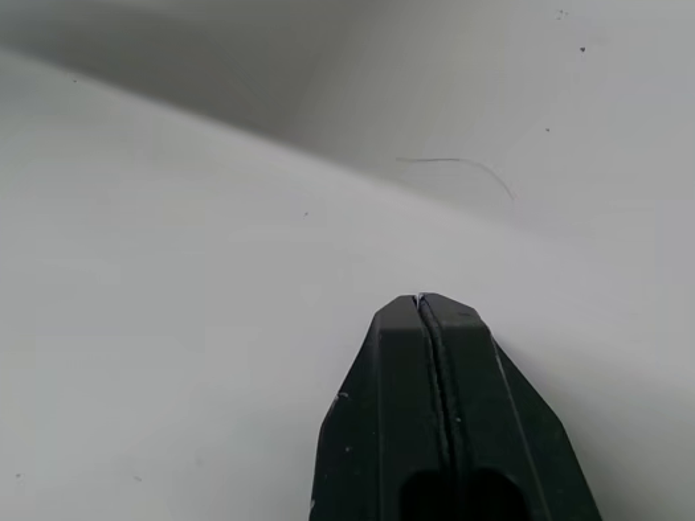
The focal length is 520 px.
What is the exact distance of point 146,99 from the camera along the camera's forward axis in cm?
14.2

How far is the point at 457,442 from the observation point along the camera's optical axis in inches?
2.36

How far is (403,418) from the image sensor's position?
0.204 feet

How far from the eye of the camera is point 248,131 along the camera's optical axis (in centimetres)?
13.2

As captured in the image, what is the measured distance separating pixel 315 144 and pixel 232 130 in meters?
0.022

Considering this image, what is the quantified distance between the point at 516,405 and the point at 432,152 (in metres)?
0.072

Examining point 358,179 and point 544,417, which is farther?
point 358,179

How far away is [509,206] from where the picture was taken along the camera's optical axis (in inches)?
4.45

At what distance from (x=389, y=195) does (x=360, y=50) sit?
0.050 meters

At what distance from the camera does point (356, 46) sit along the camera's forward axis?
0.143m

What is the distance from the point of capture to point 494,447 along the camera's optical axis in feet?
0.190

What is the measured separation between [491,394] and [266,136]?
0.294ft

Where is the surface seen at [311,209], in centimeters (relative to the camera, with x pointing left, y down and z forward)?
(0.8, -1.1, 11.7)

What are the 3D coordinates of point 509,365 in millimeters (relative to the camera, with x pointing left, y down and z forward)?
(-22, 15, 71)

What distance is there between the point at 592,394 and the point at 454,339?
3.6 centimetres

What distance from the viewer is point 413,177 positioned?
4.69 inches

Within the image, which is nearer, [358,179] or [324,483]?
[324,483]

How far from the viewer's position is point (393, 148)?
0.124 metres

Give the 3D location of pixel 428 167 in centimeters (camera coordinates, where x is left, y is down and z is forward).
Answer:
(-1.9, -2.2, 12.0)
